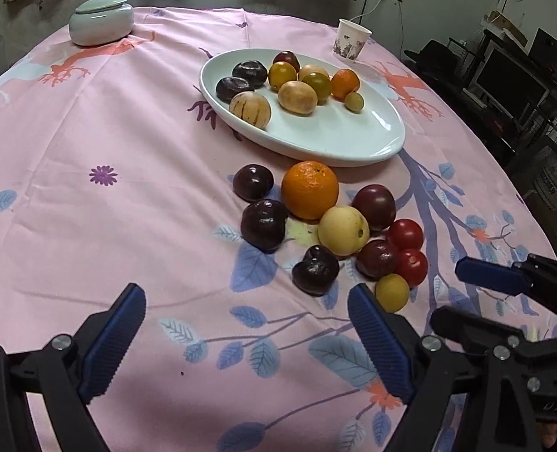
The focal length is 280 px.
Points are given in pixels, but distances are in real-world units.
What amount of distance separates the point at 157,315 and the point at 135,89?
279 millimetres

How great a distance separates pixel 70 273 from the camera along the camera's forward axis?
0.485 ft

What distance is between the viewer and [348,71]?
0.338m

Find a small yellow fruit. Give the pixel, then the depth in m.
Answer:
(392, 292), 0.182 m

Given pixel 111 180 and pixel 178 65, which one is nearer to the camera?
pixel 111 180

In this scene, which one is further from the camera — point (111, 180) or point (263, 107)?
point (263, 107)

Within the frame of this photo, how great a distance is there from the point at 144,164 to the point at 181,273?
110mm

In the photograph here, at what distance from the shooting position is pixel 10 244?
13.8cm

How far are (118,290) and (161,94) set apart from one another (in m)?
0.244

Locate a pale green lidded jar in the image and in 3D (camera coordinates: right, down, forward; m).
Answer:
(101, 21), at (-0.309, -0.371, 0.325)

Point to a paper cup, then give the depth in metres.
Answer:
(352, 40), 0.458 metres

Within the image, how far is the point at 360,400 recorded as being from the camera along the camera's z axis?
5.74 inches

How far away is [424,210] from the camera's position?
27.7 cm

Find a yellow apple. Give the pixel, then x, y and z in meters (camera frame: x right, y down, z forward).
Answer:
(343, 230), at (0.046, 0.004, 0.193)

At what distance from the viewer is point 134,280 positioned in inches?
6.33

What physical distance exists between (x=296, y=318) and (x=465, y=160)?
0.384m

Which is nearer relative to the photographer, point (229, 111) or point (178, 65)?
point (229, 111)

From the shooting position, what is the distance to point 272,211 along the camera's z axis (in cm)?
19.2

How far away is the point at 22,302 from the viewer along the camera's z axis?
0.399ft

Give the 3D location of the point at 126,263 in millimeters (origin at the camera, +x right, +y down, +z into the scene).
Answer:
(-101, 27, 166)

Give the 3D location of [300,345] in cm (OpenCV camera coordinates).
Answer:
(1.5, 7.5, 16.4)

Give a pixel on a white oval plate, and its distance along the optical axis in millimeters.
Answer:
[337, 134], 306 millimeters
